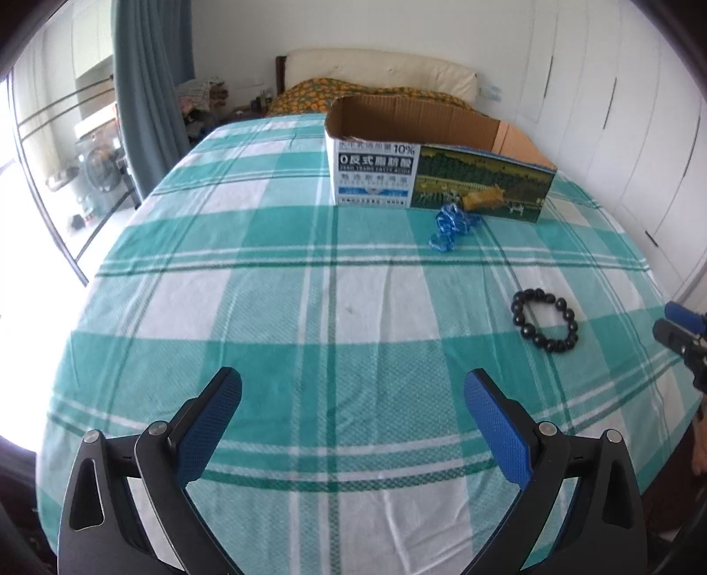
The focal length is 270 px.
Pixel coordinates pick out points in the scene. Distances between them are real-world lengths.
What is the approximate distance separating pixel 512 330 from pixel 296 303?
175mm

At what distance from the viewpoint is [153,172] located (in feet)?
4.073

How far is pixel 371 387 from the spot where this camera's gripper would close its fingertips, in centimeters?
4.4

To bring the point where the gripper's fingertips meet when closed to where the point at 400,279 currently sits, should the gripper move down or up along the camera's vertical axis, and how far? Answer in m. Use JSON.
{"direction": "up", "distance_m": 0.046}

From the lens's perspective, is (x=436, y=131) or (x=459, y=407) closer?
(x=459, y=407)

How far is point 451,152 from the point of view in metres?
0.238

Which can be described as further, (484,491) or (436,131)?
(436,131)

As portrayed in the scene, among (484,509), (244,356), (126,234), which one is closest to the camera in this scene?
(484,509)

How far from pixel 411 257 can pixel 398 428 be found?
151 mm

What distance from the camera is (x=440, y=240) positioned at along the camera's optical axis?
0.845ft

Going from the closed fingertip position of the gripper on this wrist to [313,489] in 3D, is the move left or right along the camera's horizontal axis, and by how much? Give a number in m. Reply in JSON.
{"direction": "left", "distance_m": 0.020}

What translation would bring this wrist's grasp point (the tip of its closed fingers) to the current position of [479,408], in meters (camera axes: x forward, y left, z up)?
(-0.039, -0.050, -0.011)

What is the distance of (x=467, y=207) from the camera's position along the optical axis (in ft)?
0.951

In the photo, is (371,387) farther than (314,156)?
No

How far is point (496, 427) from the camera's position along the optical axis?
0.248ft

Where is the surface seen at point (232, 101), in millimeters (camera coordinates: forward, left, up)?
(1832, 1060, 1718)

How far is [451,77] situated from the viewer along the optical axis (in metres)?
1.694

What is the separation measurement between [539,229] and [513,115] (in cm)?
288.4

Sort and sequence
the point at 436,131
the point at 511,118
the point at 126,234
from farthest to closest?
the point at 511,118
the point at 436,131
the point at 126,234

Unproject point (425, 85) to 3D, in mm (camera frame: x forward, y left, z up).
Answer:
(1743, -628, 1744)

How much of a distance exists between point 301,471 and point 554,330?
229 mm

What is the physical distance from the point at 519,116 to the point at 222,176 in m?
3.048

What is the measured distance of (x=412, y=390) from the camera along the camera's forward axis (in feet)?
0.536

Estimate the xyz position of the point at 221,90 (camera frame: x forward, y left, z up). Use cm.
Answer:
(164.9, 109.8, 171.3)

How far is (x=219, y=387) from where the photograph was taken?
9.1 centimetres

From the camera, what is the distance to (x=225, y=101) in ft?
5.765

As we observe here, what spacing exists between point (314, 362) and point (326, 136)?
22.2cm
